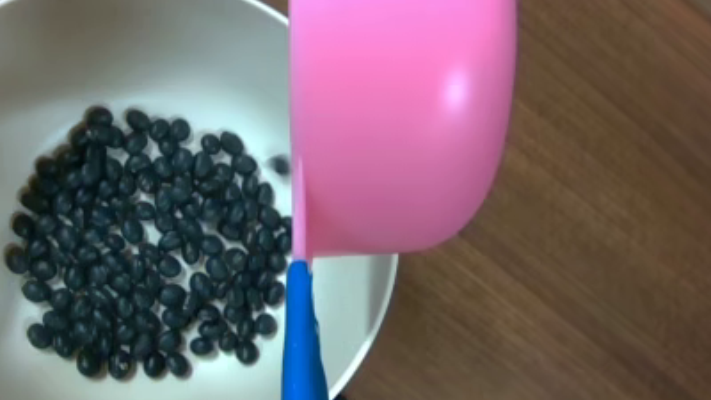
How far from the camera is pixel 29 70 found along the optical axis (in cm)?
20.3

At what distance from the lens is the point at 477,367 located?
308mm

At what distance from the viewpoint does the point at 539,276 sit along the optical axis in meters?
0.330

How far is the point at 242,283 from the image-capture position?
238 mm

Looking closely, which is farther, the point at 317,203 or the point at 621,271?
the point at 621,271

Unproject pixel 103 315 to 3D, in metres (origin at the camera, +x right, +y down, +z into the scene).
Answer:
(-0.100, 0.046, 0.218)

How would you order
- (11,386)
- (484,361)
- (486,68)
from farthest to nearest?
(484,361)
(11,386)
(486,68)

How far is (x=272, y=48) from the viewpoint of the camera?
0.213m

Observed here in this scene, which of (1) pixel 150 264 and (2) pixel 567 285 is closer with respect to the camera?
(1) pixel 150 264

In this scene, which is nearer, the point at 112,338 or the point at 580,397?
the point at 112,338

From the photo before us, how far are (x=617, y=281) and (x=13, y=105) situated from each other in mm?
321

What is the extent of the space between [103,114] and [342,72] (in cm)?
17.2

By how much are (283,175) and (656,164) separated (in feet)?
0.802

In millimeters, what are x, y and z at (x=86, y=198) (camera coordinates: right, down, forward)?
(-109, -1, 226)

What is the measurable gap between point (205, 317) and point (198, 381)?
0.026 metres

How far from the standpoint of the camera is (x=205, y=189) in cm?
24.1

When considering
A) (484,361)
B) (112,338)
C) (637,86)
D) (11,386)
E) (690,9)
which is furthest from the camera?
(690,9)

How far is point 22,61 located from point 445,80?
16.8cm

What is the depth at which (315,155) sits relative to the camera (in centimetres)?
10.4

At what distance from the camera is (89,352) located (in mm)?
214

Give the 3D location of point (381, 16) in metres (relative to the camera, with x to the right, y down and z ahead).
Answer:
(0.004, -0.030, 0.098)

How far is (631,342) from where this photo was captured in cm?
33.7

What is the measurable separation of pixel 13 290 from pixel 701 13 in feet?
1.437
